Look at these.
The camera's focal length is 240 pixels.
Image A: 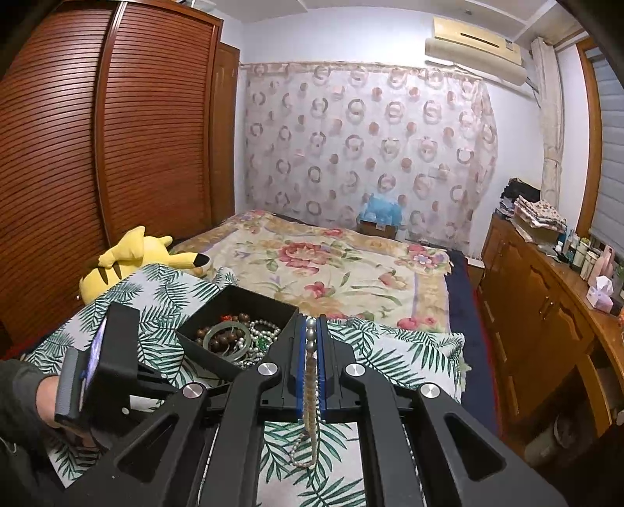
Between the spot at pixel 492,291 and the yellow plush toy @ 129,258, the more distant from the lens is the spot at pixel 492,291.
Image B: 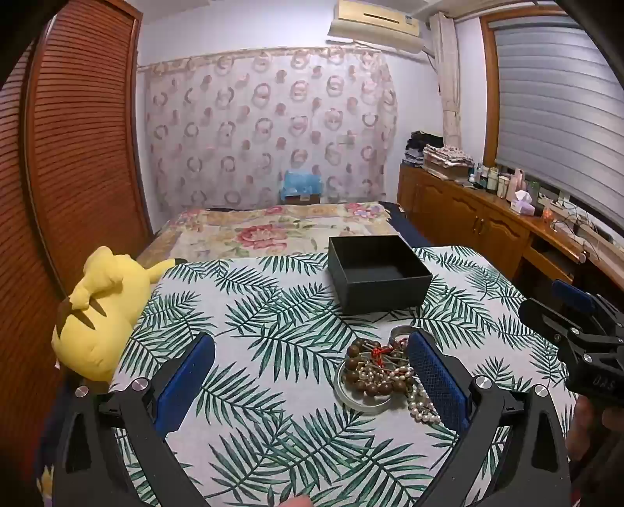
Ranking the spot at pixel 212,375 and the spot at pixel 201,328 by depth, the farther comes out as the spot at pixel 201,328.
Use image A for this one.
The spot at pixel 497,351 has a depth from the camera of 114 centimeters.
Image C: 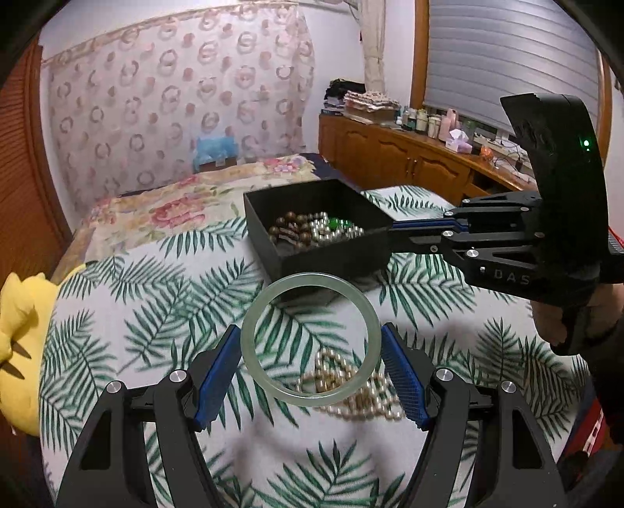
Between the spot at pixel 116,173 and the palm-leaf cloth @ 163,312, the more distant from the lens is the spot at pixel 116,173.
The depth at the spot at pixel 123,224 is 84 centimeters.
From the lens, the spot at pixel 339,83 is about 161 centimeters away.
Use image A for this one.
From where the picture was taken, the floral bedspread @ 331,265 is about 113 centimeters away.
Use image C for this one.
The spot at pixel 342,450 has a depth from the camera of 13 centimeters.
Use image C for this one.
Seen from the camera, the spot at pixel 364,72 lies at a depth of 166 centimeters.
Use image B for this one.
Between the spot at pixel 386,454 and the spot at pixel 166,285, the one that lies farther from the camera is the spot at pixel 166,285.
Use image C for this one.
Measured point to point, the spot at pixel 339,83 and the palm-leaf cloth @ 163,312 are 216 centimeters apart.
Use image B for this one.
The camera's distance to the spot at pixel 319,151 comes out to 197 centimeters.
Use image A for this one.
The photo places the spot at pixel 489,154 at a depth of 139 centimeters.
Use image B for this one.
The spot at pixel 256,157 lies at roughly 190 centimeters from the camera.
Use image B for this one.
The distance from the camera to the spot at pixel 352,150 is 197 centimeters.
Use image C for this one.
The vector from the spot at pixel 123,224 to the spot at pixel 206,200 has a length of 42 centimeters.
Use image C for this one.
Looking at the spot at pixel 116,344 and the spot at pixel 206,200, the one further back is the spot at pixel 206,200.
